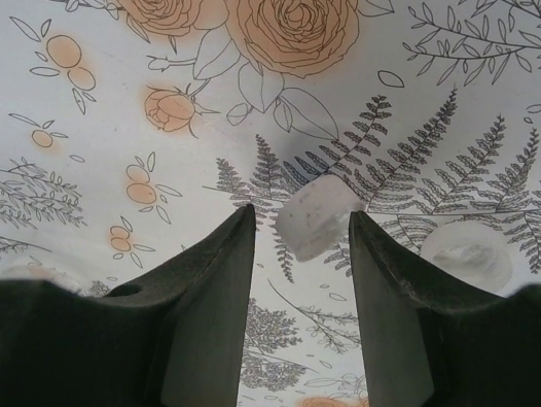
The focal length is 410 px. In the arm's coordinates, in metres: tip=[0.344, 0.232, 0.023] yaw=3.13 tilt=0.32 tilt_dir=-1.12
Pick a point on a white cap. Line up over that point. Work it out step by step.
White cap: pixel (317, 217)
Where the gripper would land: (301, 216)
Offset right in the image ≈ 0.007 m
Offset up in the image ≈ 0.007 m
Image right, in the arm's axes = (cos(yaw), sin(yaw)) = (cos(3.13), sin(3.13)) = (-1.000, 0.012)
Image up, in the arm's axes = (-sin(yaw), cos(yaw)) = (-0.012, -1.000)
Move = offset right × image right + offset up × image up = 0.007 × (-1.000, 0.012) + 0.007 × (-0.012, -1.000) = (-0.007, -0.007) m
Goal = tip + move = (0.344, 0.232) + (-0.007, -0.007) = (0.337, 0.225) m
Length of the move = √((-0.007)² + (-0.007)²) = 0.010 m
Already lined up (within 0.02 m)? 0.010 < 0.02, so yes
